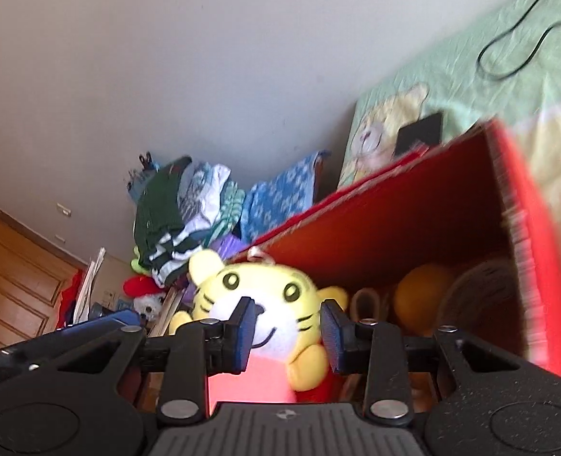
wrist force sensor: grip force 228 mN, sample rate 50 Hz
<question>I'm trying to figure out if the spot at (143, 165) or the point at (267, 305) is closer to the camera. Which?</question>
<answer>point at (267, 305)</answer>
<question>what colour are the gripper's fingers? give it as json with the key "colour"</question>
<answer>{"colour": "black"}</answer>
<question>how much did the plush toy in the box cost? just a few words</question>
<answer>can't tell from the photo</answer>
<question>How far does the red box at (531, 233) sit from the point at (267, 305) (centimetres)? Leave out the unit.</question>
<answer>21.2</answer>
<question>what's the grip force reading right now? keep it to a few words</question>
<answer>228 mN</answer>
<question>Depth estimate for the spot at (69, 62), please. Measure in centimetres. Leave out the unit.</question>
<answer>72.4</answer>
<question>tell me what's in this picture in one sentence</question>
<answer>a black gripper is reaching toward an open red box with a yellow and pink plush toy and some brownish things in it, with a pile of clothes or fabric in the background.</answer>
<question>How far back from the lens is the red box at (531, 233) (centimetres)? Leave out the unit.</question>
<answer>12.7</answer>
